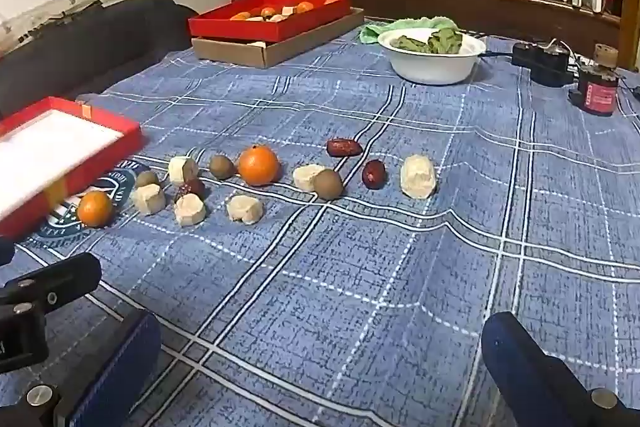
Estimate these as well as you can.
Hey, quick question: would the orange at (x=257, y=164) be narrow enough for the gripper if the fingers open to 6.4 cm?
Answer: yes
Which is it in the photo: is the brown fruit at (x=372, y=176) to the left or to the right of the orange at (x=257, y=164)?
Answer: right
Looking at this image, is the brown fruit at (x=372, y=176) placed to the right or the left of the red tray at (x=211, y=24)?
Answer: right
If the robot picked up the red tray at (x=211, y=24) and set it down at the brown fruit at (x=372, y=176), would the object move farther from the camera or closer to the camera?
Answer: closer
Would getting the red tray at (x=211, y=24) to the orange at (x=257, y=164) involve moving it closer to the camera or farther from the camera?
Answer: closer
